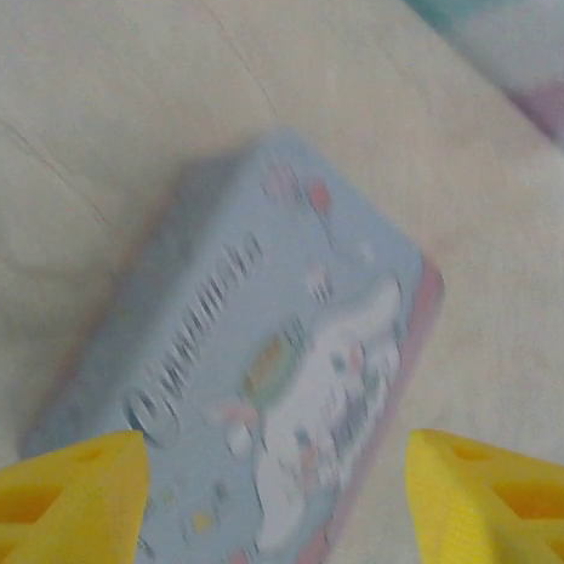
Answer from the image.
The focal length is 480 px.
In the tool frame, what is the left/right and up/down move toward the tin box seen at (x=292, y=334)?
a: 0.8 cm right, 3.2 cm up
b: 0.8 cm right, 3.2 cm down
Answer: b
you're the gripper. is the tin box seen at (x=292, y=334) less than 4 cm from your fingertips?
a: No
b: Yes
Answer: a
